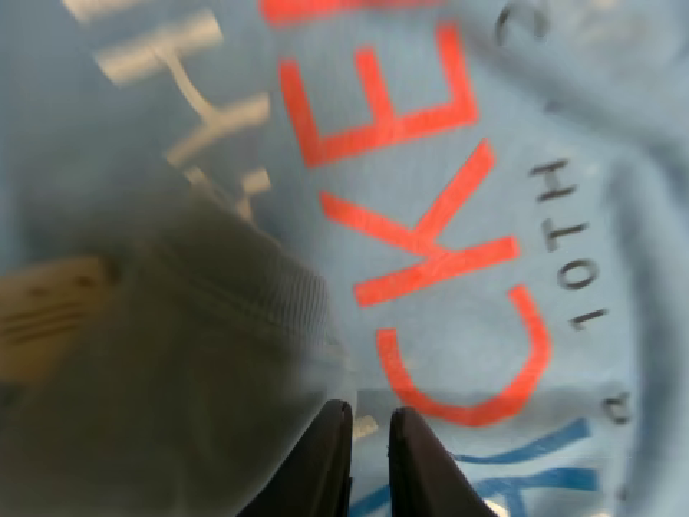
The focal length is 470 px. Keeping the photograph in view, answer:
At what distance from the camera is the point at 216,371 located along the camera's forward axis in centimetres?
14.2

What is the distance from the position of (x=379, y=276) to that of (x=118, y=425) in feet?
0.289

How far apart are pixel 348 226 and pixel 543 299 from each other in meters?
0.072

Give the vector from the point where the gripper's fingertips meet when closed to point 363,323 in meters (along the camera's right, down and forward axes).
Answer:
(0.001, -0.013, 0.053)

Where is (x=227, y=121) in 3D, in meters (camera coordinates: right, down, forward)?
(-0.034, -0.040, 0.138)

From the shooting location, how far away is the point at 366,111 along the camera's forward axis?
142 millimetres

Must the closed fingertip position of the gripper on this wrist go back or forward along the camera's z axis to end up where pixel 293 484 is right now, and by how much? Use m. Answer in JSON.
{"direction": "back", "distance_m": 0.033}

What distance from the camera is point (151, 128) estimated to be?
0.135m

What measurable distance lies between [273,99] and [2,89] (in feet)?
0.232

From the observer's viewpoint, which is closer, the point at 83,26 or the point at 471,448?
the point at 83,26

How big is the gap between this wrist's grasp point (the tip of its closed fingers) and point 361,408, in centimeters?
5.6

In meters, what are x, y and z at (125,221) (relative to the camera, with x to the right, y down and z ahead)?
(-0.062, -0.010, 0.136)

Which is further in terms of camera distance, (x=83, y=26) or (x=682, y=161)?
(x=682, y=161)

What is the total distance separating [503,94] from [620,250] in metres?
0.069

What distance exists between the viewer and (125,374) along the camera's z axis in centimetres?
13.9

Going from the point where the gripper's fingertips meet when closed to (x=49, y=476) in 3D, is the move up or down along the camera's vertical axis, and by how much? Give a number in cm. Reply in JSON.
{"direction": "down", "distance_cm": 2.8}

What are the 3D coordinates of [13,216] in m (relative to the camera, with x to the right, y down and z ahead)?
(-0.090, -0.012, 0.132)

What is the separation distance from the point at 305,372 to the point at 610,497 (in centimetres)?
12.4

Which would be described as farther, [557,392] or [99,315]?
[557,392]

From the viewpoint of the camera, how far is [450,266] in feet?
0.491

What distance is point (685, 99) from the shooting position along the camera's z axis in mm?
157

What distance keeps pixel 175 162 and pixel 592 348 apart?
150 millimetres

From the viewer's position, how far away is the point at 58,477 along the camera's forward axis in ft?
0.451

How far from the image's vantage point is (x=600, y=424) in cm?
16.2

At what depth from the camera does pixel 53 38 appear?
130 millimetres
